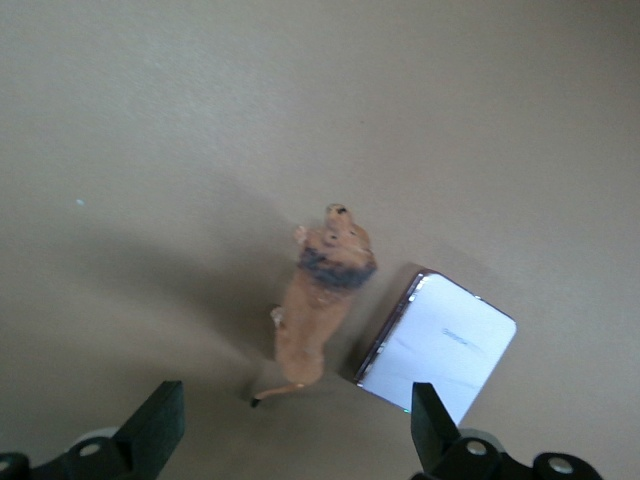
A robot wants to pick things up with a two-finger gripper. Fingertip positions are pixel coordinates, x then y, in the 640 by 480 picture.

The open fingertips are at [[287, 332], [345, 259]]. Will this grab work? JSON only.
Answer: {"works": false, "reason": "too_narrow"}

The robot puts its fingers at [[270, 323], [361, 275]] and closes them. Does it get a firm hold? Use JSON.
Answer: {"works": false, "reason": "finger_hits_object"}

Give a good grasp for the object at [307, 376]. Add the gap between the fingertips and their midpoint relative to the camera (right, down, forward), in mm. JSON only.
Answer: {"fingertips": [[267, 286], [363, 311]], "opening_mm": 51, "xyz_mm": [-3, 27, 193]}

